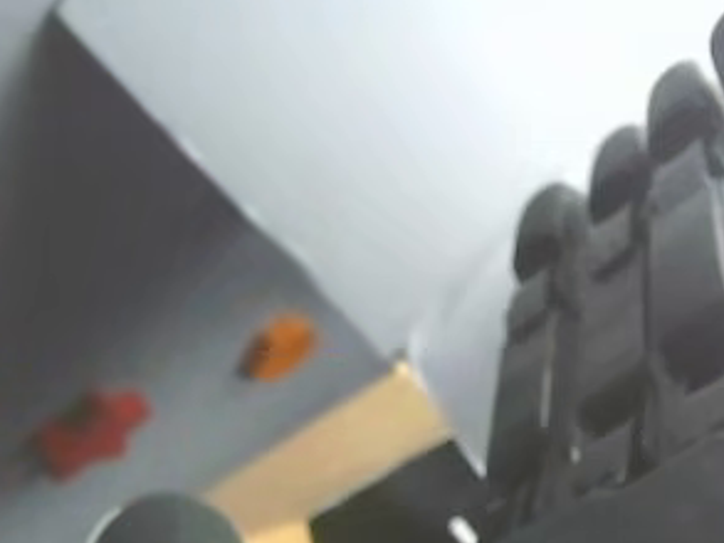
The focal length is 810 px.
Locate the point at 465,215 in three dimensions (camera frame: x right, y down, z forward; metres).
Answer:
(0.029, -0.016, 0.230)

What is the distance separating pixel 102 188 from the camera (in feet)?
1.252

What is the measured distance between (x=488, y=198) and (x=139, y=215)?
0.223m

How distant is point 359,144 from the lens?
24.8cm

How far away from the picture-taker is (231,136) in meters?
0.266

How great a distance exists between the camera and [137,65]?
0.284 metres

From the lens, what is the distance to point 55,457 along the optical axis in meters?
0.496

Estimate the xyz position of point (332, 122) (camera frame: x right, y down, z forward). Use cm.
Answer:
(-0.8, -4.3, 25.3)

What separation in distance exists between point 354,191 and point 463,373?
0.063 meters

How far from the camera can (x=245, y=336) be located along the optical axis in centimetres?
56.2

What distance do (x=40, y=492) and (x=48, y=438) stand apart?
6.5 cm

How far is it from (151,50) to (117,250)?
15.4 cm

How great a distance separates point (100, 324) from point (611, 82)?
0.311 meters

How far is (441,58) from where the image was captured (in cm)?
24.4

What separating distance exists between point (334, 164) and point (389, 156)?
17mm

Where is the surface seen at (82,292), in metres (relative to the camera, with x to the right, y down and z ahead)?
(-0.126, 0.011, 0.422)

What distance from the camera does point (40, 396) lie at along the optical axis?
463 millimetres

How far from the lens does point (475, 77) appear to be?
23.8 cm
